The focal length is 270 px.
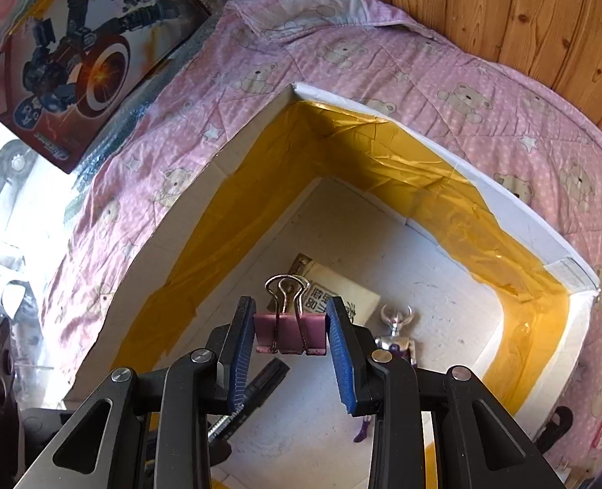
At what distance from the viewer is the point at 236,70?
343 millimetres

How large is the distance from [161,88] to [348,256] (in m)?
0.41

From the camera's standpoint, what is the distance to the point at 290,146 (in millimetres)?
185

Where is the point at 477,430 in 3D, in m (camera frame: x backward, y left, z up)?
(-0.045, -0.045, -0.047)

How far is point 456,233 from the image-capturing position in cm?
16.8

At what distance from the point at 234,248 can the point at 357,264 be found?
0.342ft

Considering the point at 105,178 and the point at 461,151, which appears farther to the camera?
the point at 105,178

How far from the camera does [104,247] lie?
312 millimetres

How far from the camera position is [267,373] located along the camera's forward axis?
6.08 inches

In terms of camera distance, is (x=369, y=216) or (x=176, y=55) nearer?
(x=369, y=216)

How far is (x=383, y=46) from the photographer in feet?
0.95

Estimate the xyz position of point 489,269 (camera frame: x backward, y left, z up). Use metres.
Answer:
(-0.166, -0.142, -0.020)

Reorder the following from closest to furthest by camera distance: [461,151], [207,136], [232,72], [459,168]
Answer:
[459,168] < [461,151] < [207,136] < [232,72]

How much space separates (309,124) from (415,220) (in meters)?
0.11

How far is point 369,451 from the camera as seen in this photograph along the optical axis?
0.18 metres

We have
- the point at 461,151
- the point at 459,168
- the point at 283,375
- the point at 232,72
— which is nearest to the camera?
the point at 459,168

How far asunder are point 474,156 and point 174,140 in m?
0.36

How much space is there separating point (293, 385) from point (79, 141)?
56.1cm

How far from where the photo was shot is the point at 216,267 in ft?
0.69

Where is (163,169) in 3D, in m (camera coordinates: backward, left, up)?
(-0.317, 0.183, 0.100)

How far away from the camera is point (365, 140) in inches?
6.10

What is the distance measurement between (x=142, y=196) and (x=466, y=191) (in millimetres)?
361

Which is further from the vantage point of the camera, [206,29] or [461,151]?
[206,29]
